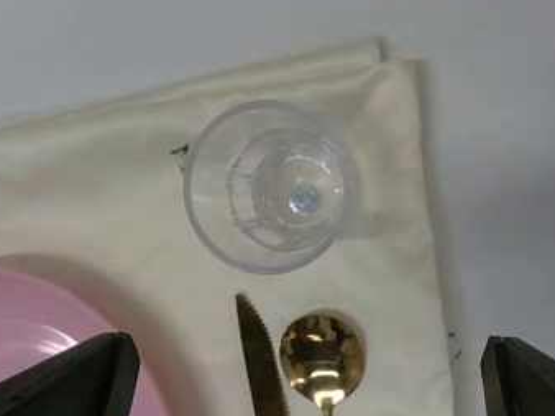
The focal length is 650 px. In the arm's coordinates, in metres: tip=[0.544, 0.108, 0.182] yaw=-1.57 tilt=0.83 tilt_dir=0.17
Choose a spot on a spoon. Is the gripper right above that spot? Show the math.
Spoon: at (322, 351)
Going straight down, the gripper lands at: (382, 293)
Gap right in the picture ≈ -0.028 m
Gap up in the picture ≈ -0.027 m
Picture right, in the arm's axes = (cos(yaw), sin(yaw)) = (cos(-1.57), sin(-1.57)) = (0.001, -1.000)
Picture up, in the arm's axes = (-sin(yaw), cos(yaw)) = (1.000, 0.001)
Move = gap right × picture right + gap up × picture up = -0.028 × (0.001, -1.000) + (-0.027) × (1.000, 0.001) = (-0.027, 0.028) m
New position = tip + move = (0.544, 0.108) + (-0.027, 0.028) = (0.517, 0.136) m
Length of the move = √((-0.027)² + 0.028²) = 0.039 m
Lined up (within 0.02 m)? 0.039 ≥ 0.02, so no
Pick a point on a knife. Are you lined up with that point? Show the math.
Knife: at (263, 375)
Going straight down, the gripper lands at: (382, 293)
Gap right in the picture ≈ -0.058 m
Gap up in the picture ≈ -0.041 m
Picture right, in the arm's axes = (cos(yaw), sin(yaw)) = (cos(-1.57), sin(-1.57)) = (0.001, -1.000)
Picture up, in the arm's axes = (-sin(yaw), cos(yaw)) = (1.000, 0.001)
Move = gap right × picture right + gap up × picture up = -0.058 × (0.001, -1.000) + (-0.041) × (1.000, 0.001) = (-0.041, 0.058) m
New position = tip + move = (0.544, 0.108) + (-0.041, 0.058) = (0.503, 0.166) m
Length of the move = √((-0.041)² + 0.058²) = 0.071 m
Lined up (within 0.02 m)? 0.071 ≥ 0.02, so no
